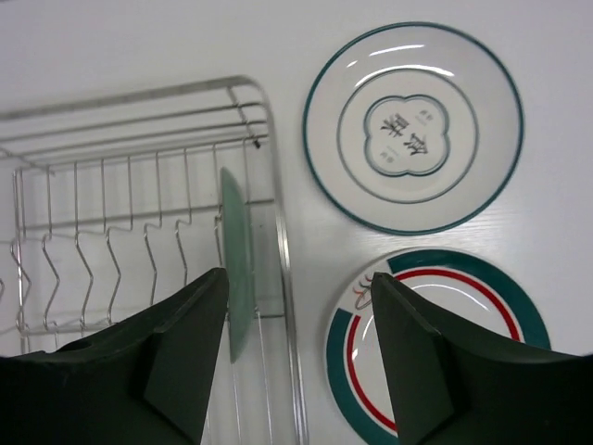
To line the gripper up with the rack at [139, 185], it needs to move 169 mm to the left.
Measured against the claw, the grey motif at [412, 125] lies right.
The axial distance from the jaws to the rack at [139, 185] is 205 mm.
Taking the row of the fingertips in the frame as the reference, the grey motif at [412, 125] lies above it.
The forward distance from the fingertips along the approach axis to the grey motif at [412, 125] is 226 mm.
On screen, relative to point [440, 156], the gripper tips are lower.
